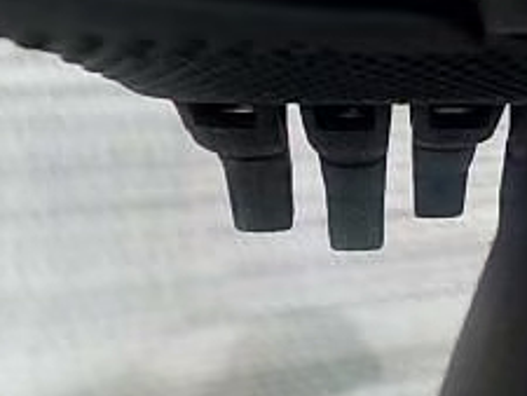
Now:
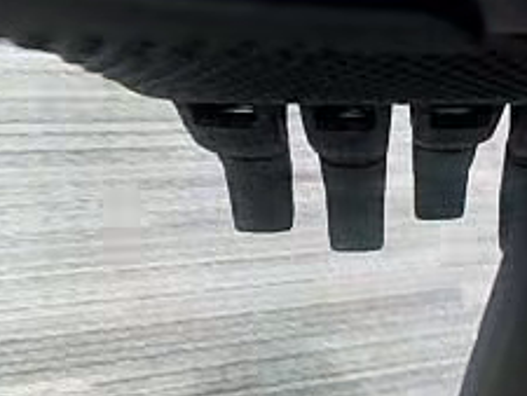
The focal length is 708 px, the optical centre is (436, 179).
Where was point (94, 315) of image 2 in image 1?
[167, 369]
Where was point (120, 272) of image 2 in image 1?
[191, 326]
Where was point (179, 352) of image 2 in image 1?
out of view
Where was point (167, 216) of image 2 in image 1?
[235, 268]
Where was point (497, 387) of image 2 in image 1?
on the gripper
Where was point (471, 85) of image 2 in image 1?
on the gripper
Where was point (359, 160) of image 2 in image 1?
on the gripper
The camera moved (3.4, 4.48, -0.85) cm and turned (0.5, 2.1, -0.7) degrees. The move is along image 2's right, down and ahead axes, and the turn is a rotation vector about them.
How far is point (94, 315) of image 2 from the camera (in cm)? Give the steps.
Match in image 1: (167, 369)
Lens distortion: small
Corrected for the turn = (167, 369) rotated by (-0.5, -2.1, 0.7) degrees = (134, 375)
Disparity in y = 375 − 315 = 60 px
Pixels from centre = 375 − 179 = 196 px
Depth = (focal length × move down − pixels from centre × move ahead) / disparity = (708 × 4.48 − 196 × (-0.85)) / 60 = (3171.84 − (-166.6)) / 60 = 3338.44 / 60 = 55.6 cm
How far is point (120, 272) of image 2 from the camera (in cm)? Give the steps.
Match in image 1: (191, 326)
Lens distortion: small
Corrected for the turn = (191, 326) rotated by (-0.5, -2.1, 0.7) degrees = (159, 331)
Disparity in y = 331 − 272 = 59 px
Pixels from centre = 331 − 179 = 152 px
Depth = (focal length × move down − pixels from centre × move ahead) / disparity = (708 × 4.48 − 152 × (-0.85)) / 59 = (3171.84 − (-129.2)) / 59 = 3301.04 / 59 = 55.9 cm
